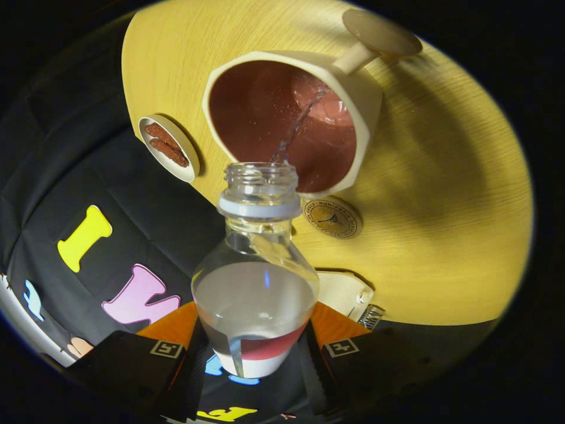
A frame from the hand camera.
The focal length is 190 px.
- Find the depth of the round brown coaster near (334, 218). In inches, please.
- 11.1 in or so.
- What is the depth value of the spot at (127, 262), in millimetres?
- Close to 482 mm.
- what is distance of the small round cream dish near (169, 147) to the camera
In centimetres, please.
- About 35.6 cm from the camera.
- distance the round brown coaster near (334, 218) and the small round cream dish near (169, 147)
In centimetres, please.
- Best guess: 38.0 cm.
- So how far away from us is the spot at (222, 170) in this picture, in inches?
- About 14.7 in.
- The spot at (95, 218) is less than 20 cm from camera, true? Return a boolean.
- false
